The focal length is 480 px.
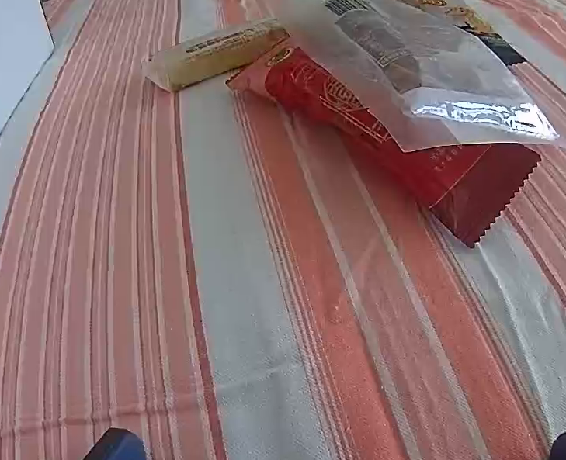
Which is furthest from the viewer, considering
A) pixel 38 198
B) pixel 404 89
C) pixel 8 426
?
pixel 38 198

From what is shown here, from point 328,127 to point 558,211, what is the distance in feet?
0.330

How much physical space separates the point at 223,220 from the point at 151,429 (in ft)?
0.253

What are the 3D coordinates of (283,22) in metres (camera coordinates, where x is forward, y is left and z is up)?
(0.199, 0.002, 0.092)

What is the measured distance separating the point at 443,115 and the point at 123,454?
0.435ft

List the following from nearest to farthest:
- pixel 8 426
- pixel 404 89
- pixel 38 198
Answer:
pixel 8 426
pixel 404 89
pixel 38 198

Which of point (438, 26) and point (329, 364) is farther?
point (438, 26)

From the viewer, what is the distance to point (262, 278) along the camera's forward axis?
0.486 feet

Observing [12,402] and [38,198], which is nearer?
[12,402]

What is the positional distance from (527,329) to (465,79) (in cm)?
9.3

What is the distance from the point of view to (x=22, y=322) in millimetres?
148

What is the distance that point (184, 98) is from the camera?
0.233m

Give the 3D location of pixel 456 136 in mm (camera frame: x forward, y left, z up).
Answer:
(140, -53, 30)

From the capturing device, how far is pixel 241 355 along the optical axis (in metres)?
0.130

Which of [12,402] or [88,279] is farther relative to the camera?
[88,279]

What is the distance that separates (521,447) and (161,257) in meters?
0.126

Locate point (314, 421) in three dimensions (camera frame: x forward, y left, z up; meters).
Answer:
(0.114, -0.007, -0.048)

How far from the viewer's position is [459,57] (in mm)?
173

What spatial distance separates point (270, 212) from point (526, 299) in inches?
3.56

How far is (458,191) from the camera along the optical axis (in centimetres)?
15.2

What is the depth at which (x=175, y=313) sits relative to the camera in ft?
0.468

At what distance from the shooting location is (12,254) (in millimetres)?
171

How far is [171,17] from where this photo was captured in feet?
1.069
